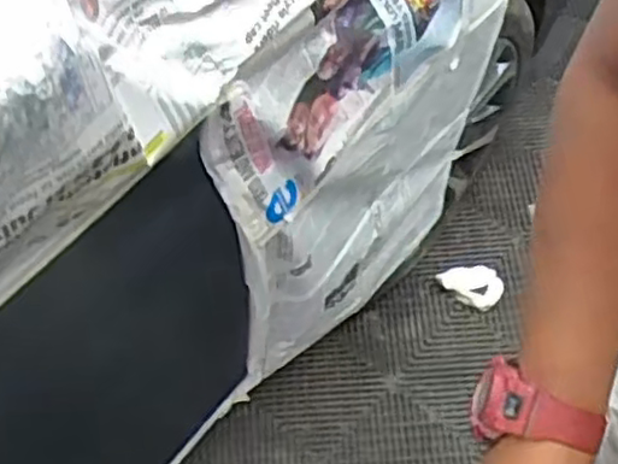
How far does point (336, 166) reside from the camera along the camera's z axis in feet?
3.114

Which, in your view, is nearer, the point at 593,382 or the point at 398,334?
the point at 593,382

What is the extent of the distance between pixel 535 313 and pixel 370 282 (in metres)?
0.941

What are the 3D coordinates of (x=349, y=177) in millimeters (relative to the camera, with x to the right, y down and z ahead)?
(52, -69, 1020)

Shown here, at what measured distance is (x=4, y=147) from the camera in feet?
1.479

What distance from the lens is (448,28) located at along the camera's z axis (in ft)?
3.292

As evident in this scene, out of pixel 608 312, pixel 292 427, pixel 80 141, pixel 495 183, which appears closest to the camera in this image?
pixel 608 312

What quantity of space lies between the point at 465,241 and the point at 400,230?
26.4 cm

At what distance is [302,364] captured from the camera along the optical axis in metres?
1.508

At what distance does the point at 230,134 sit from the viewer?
0.753 meters

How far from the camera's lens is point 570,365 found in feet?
1.499

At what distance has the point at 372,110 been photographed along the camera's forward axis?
94.3 centimetres

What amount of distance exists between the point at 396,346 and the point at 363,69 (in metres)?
0.780

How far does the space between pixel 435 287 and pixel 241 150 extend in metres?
0.873

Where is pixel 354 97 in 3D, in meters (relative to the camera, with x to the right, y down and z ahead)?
(0.051, -0.151, 0.892)

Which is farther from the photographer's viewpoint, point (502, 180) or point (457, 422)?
point (502, 180)

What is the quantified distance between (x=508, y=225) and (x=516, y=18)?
491mm

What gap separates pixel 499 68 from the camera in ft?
4.357

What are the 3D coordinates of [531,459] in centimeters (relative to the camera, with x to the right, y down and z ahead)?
(12.7, 12.9, 45.4)

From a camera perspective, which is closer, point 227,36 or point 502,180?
point 227,36

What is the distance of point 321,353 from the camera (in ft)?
4.981

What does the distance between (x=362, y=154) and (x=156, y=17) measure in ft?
1.436

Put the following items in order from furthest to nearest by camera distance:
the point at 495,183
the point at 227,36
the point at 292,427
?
the point at 495,183 → the point at 292,427 → the point at 227,36
